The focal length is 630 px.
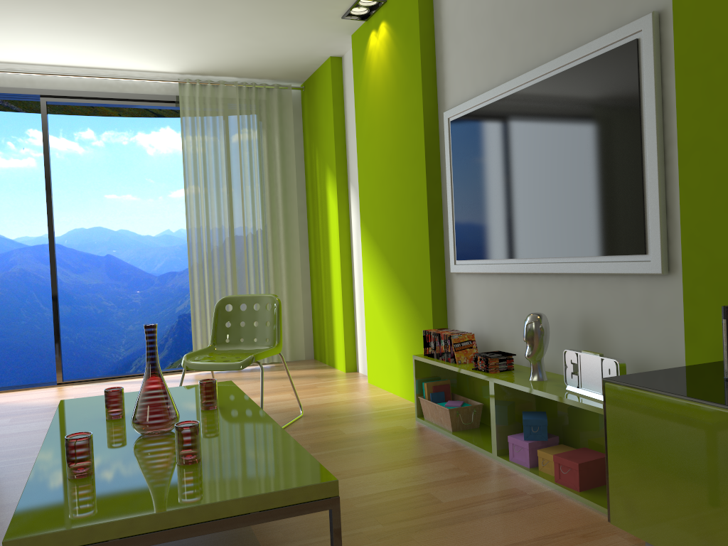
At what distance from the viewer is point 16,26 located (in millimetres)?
4286

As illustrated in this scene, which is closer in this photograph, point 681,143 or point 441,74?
point 681,143

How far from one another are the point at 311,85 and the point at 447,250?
2688 mm

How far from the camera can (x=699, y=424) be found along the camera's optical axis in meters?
1.46

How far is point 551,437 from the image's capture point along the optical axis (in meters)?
2.74

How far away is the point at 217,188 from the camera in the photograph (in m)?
5.64

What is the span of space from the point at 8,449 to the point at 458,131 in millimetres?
3022

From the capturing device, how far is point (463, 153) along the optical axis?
137 inches

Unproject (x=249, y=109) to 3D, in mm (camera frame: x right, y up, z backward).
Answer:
(-1048, 1496, -5756)

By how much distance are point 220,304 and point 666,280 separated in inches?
103

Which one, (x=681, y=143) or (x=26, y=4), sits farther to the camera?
(x=26, y=4)

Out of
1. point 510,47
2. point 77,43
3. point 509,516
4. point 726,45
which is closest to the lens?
point 726,45

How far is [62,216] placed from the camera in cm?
1088

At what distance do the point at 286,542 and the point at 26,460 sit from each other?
1.82 m

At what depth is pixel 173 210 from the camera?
1149 cm

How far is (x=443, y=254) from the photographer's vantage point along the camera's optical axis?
3.81 metres

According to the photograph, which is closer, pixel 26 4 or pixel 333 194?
pixel 26 4

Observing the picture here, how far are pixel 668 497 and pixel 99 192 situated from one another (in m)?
11.2

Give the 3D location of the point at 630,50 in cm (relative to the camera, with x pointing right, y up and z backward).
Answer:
(99, 83, -234)

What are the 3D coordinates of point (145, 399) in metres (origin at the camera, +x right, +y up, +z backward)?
(-0.78, -0.45, -2.25)

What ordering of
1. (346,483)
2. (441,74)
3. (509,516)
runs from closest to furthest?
(509,516)
(346,483)
(441,74)

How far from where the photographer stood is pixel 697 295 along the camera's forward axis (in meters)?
2.05

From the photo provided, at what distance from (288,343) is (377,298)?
5.28ft
